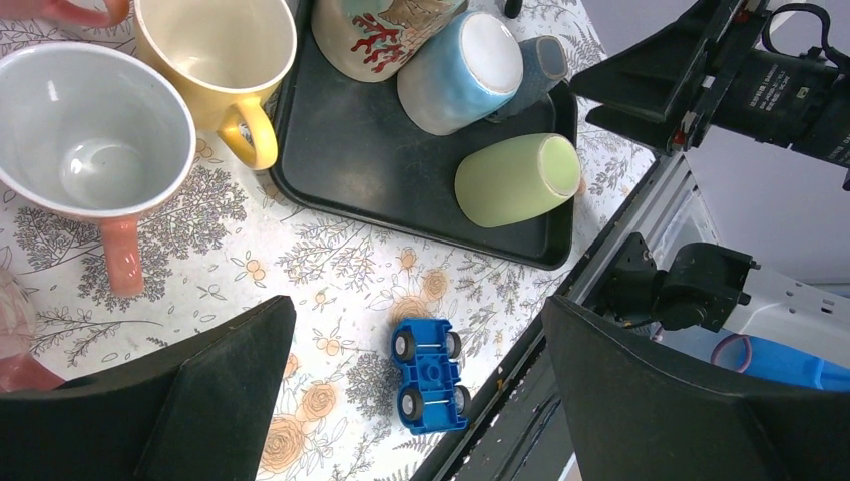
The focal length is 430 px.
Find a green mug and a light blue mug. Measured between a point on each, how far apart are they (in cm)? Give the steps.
Green mug: pixel (517, 177), depth ≈ 37.7 cm
Light blue mug: pixel (461, 75), depth ≈ 35.1 cm
Offset in the image plane ≈ 9.5 cm
Depth offset = 37.7 − 35.1 = 2.6 cm
Straight-line distance = √(offset in the image plane² + depth offset²) = √(9.5² + 2.6²) = 9.8 cm
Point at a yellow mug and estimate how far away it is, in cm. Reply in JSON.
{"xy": [217, 44], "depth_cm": 30.2}
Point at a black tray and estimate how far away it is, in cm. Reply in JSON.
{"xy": [367, 169], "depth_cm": 38.6}
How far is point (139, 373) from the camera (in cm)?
7.8
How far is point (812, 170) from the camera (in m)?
0.616
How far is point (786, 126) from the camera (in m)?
0.293
